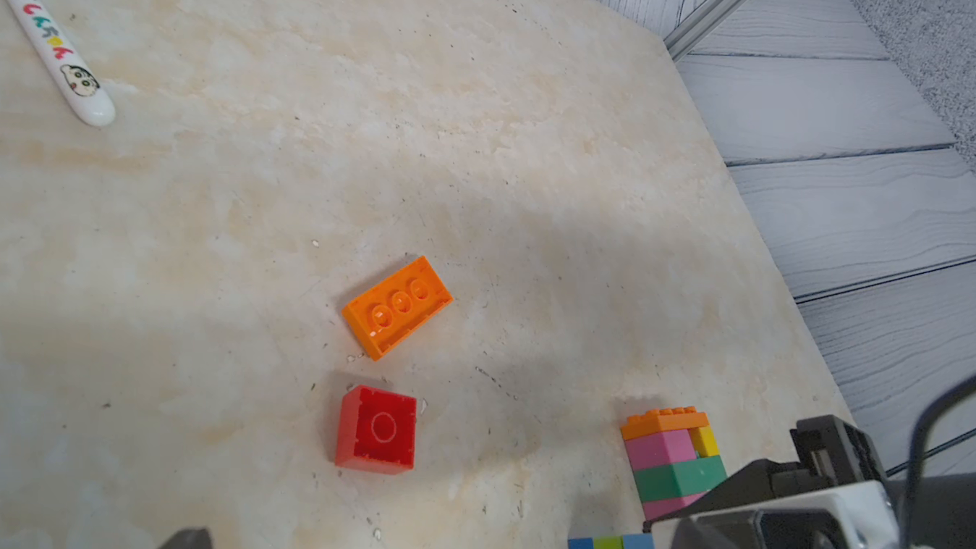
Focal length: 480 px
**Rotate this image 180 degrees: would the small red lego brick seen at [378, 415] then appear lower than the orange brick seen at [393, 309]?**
No.

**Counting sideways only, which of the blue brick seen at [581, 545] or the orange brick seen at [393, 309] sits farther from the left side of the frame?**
The blue brick.

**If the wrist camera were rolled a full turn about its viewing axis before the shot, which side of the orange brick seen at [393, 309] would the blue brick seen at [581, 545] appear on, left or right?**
Right.

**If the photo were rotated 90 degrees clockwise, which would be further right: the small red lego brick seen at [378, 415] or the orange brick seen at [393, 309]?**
The orange brick.

